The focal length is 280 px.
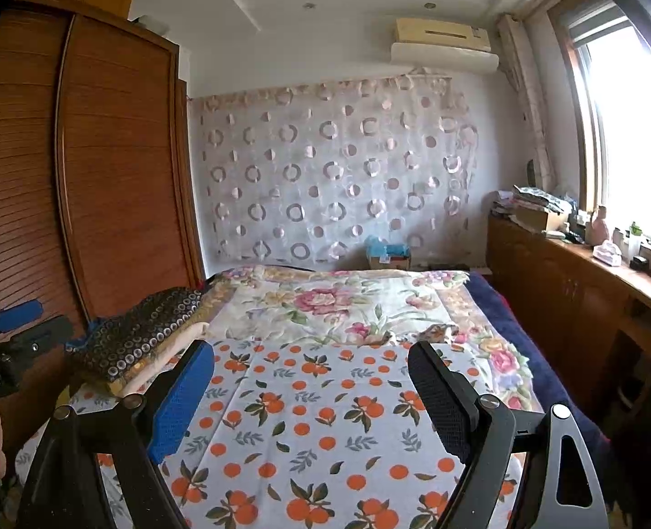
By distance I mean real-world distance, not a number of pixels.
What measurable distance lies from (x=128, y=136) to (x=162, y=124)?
247 millimetres

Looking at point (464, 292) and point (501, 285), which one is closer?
point (464, 292)

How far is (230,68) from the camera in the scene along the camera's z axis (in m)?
1.850

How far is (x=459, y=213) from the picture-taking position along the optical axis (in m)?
1.978

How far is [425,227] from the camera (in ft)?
6.701

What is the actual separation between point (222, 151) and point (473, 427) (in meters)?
2.372

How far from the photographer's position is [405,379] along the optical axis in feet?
1.269

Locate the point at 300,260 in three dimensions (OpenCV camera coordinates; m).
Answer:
(-0.197, -0.033, 2.225)

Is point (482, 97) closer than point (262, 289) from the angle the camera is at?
No

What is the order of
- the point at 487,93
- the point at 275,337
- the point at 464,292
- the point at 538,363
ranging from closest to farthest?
the point at 538,363 → the point at 275,337 → the point at 464,292 → the point at 487,93

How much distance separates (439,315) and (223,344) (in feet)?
2.632

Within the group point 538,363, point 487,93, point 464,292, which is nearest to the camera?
point 538,363

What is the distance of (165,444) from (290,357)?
399 millimetres

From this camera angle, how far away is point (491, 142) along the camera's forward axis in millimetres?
1793

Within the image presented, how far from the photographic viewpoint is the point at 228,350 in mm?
466

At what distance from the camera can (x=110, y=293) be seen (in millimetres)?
815

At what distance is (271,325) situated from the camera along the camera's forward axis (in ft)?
3.360

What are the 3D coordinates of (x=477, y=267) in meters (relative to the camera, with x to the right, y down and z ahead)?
(1.205, 0.016, 2.049)

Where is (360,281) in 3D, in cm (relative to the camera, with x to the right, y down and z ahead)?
(16.5, 7.8, 134.7)

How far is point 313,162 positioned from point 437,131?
0.955m

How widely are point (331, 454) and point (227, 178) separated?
2204 mm

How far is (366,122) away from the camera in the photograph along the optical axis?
187.8 cm

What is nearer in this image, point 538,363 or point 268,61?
point 538,363
